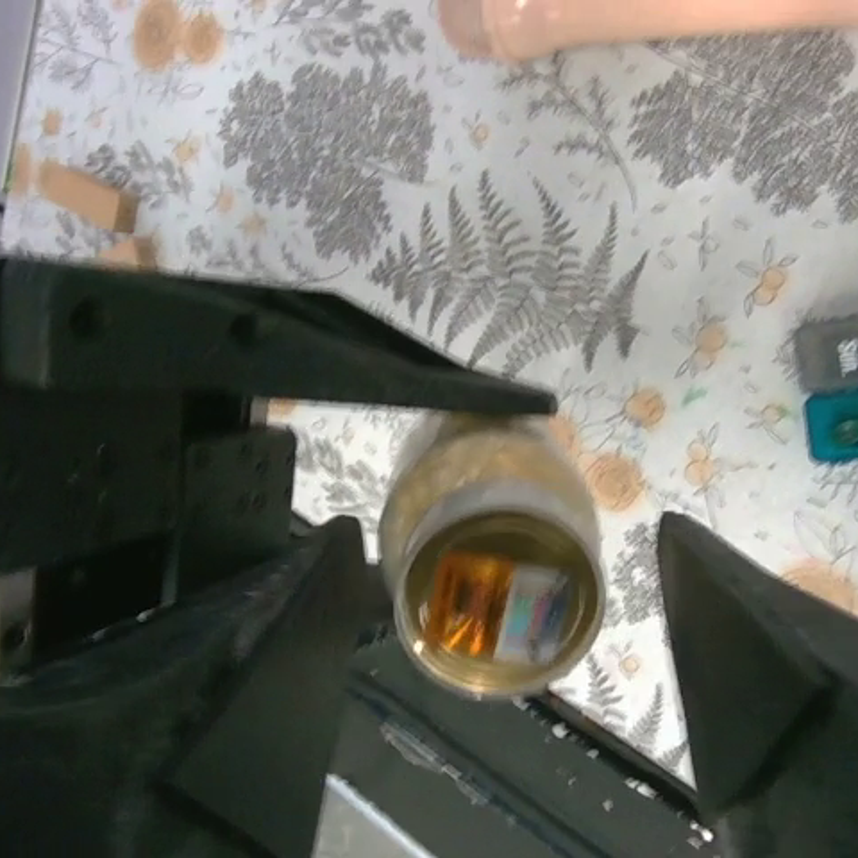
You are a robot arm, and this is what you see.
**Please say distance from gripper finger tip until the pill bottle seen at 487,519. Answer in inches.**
Estimated at 0.4 in.

